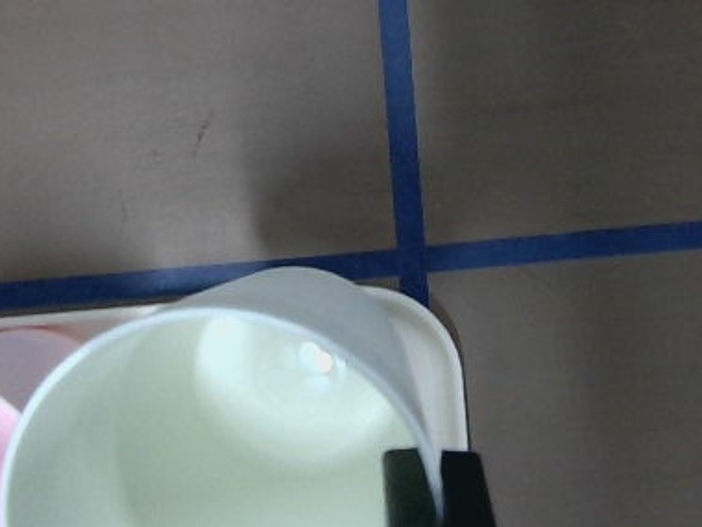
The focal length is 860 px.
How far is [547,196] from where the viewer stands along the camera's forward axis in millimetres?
299

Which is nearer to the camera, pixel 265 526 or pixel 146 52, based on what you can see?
pixel 265 526

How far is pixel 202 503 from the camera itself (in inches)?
8.64

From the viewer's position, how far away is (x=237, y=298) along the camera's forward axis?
173mm

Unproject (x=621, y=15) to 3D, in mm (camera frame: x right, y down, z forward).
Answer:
(93, -85, 287)

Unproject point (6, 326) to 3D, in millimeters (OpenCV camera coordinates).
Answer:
(-121, 22, 307)

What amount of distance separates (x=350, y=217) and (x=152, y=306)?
7.6cm

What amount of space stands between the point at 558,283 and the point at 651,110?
69mm

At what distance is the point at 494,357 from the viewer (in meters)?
0.309

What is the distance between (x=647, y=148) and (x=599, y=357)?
0.251ft

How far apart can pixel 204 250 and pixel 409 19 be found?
0.354ft

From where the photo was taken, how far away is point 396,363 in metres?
0.183

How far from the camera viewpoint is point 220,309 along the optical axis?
16.0 centimetres

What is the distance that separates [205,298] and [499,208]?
151mm

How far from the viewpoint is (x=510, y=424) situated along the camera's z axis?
314 millimetres

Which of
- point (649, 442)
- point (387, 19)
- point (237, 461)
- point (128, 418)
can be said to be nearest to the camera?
point (128, 418)

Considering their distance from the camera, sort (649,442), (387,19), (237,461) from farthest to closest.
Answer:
(649,442) > (387,19) > (237,461)

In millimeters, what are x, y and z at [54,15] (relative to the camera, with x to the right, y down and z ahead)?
(-101, -85, 290)

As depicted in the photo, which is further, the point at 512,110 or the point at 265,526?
the point at 512,110

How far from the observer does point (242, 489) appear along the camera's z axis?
0.748ft

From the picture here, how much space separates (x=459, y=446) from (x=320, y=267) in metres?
0.081

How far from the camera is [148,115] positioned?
0.296 m
